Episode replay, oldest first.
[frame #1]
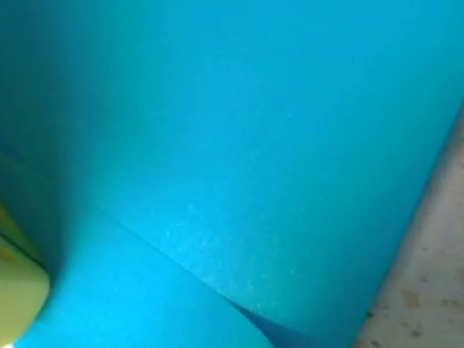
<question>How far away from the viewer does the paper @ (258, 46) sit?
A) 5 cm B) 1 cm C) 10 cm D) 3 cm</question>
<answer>C</answer>
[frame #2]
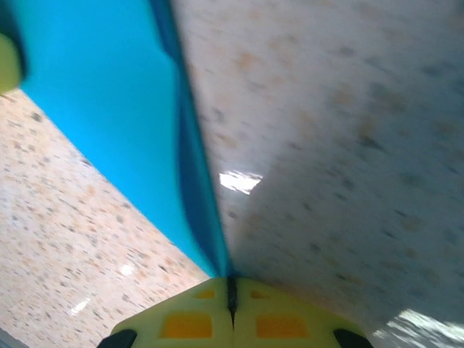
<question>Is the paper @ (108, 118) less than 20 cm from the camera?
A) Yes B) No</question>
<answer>A</answer>
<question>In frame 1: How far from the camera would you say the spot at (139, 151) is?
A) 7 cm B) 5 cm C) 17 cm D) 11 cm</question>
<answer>D</answer>
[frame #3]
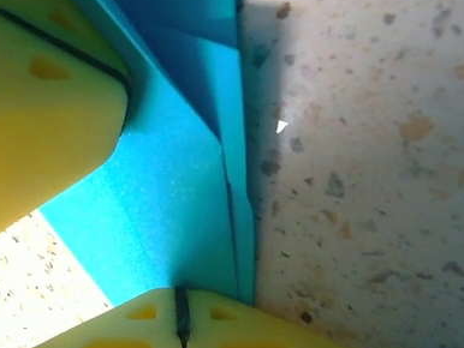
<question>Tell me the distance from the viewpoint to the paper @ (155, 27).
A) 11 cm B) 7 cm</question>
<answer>B</answer>
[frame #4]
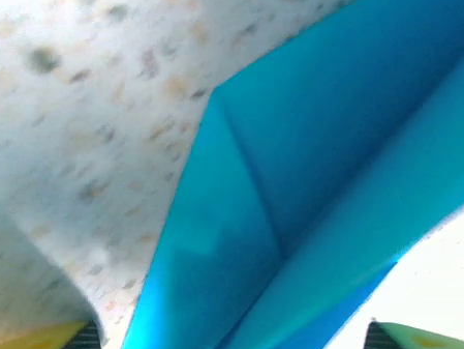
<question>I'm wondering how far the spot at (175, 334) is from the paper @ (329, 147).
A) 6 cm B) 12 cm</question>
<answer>A</answer>
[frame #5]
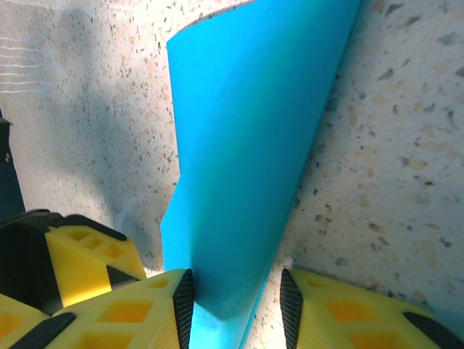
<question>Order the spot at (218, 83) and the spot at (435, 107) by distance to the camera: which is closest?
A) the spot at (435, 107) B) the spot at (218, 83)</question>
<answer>A</answer>
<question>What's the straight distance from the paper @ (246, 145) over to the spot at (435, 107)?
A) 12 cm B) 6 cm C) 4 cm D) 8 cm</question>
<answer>C</answer>
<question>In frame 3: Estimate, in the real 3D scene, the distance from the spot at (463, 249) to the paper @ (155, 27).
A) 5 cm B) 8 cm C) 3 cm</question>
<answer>A</answer>
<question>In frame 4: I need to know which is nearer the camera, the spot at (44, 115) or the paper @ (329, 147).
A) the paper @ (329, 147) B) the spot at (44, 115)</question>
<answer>B</answer>
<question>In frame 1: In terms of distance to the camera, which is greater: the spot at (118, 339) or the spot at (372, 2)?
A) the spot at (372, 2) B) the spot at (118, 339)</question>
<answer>B</answer>
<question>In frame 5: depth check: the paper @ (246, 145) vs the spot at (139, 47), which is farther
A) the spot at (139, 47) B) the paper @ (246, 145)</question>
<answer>A</answer>
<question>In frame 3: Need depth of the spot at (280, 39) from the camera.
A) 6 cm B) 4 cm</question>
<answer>A</answer>
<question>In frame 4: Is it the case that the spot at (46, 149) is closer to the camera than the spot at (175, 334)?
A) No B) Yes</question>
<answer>B</answer>
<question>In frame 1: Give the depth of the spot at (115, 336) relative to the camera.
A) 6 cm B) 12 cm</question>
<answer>B</answer>
